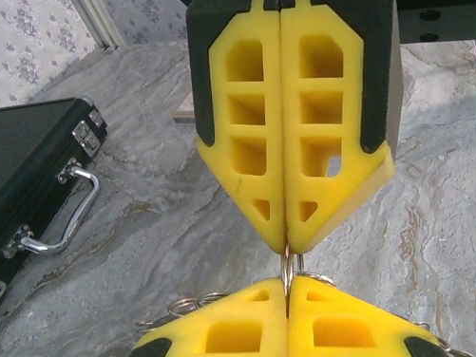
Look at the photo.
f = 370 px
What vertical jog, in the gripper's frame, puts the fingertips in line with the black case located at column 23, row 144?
8.8 cm down

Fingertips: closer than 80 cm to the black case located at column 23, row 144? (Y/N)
Y

